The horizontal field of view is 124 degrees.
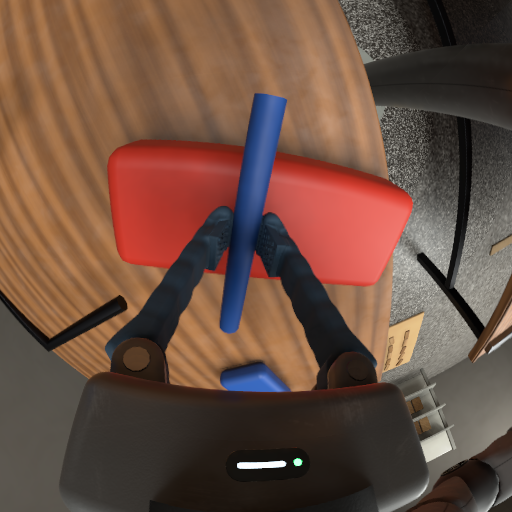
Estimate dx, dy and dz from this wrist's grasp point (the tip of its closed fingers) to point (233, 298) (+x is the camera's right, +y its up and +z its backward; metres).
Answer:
(-0.010, -0.055, -0.017)

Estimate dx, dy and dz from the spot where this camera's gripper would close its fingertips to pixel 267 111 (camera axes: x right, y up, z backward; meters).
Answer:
(0.015, 0.060, 0.061)

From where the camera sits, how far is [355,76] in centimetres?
20.4

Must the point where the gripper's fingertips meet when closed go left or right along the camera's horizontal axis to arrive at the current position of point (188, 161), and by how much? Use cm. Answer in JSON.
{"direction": "left", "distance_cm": 5.0}

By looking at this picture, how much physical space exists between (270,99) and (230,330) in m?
0.192

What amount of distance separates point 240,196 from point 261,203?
14 millimetres

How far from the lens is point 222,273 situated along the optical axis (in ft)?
0.852

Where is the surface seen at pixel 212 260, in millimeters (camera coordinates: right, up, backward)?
(-27, -3, -143)

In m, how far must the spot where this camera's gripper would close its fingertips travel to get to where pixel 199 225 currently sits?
0.066

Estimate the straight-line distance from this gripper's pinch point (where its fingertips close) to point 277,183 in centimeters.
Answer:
5.9

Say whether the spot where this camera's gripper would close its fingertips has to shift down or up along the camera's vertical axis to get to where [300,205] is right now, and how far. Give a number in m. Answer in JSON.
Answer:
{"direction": "up", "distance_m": 0.027}

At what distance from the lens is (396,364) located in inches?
93.39

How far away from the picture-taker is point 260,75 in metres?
0.207

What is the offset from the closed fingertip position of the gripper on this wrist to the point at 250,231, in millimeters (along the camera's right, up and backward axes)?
(5, -4, 17)

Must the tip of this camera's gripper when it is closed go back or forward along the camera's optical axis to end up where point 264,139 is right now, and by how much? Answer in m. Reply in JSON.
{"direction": "back", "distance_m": 0.052}

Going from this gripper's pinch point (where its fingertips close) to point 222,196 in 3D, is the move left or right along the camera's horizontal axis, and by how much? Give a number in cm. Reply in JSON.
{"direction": "left", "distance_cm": 2.2}

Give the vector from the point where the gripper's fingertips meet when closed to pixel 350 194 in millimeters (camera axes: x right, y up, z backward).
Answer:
(100, 39, -36)

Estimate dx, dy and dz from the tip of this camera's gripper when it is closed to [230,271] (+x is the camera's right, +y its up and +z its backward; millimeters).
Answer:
(-11, -32, -3)

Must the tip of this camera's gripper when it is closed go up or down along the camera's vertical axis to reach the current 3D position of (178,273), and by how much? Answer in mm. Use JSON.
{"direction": "down", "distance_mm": 28}
